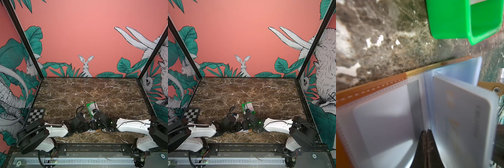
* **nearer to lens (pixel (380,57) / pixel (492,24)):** pixel (380,57)
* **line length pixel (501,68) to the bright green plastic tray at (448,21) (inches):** 15.3
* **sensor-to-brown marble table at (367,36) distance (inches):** 2.3
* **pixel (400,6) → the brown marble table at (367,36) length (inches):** 1.3
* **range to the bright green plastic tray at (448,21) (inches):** 2.6
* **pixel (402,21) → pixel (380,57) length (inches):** 1.2
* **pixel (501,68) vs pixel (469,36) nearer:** pixel (469,36)
